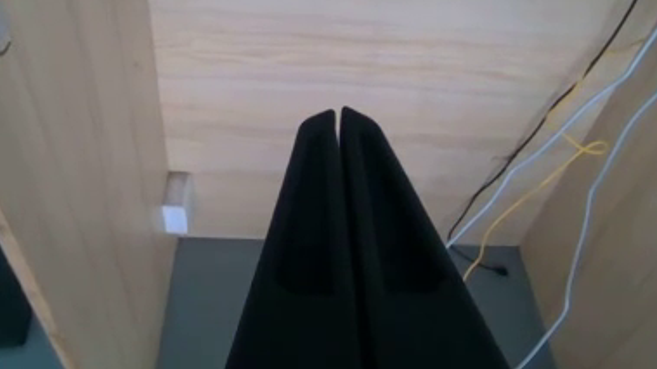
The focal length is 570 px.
**Question:** Give me the range from the camera to the surface at column 106, row 163. I need it in centimetres.
**Answer:** roughly 61.7cm

**Question:** Of the surface at column 94, row 189 and the surface at column 134, row 35, which is a longer way from the camera?
**Answer:** the surface at column 134, row 35

**Question:** Estimate, in the real 3D scene, the distance from the surface at column 207, row 213 to the surface at column 134, row 35. I need it in centimetres.
**Answer:** roughly 47.3cm

